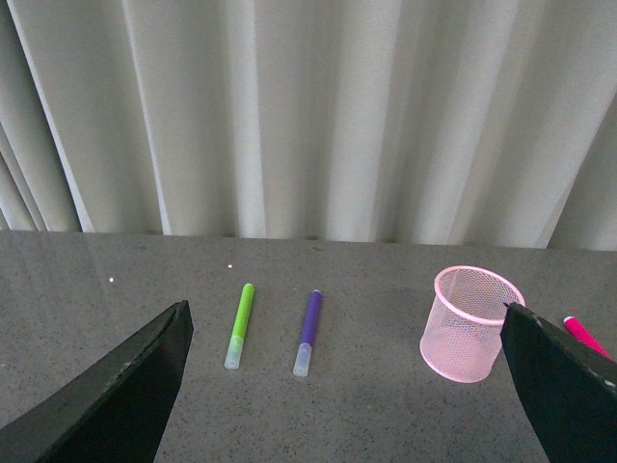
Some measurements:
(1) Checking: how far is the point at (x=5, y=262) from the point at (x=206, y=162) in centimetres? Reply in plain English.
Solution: The distance is about 33.7 cm.
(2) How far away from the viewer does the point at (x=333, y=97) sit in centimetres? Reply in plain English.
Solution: 54.7 cm or so.
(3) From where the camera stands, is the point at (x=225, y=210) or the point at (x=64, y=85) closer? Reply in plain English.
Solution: The point at (x=64, y=85), I think.
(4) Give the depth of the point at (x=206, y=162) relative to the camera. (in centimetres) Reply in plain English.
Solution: Around 61.3 cm.
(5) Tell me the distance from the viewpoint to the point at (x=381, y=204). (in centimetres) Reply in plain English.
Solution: Somewhere near 63.6 cm.
